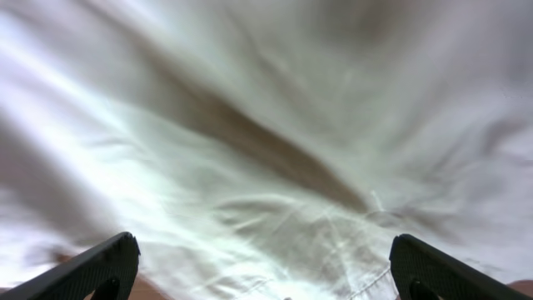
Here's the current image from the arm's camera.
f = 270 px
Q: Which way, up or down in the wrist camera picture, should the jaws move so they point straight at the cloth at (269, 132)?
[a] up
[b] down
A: a
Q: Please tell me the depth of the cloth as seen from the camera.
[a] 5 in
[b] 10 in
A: a
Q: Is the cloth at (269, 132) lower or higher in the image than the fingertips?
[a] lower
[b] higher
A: b
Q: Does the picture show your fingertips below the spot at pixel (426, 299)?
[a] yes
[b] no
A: b
